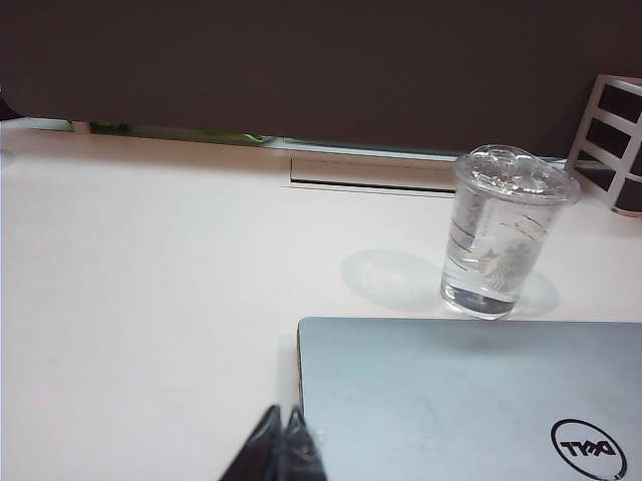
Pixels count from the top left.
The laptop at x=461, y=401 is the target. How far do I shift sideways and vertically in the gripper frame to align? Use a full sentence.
The in-plane displacement from the gripper axis to the laptop at x=461, y=401 amounts to 9 cm to the right and 14 cm down.
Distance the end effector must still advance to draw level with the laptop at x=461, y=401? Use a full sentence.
Moving straight along its axis, the tool tip reaches the level of the laptop at x=461, y=401 after 13 cm.
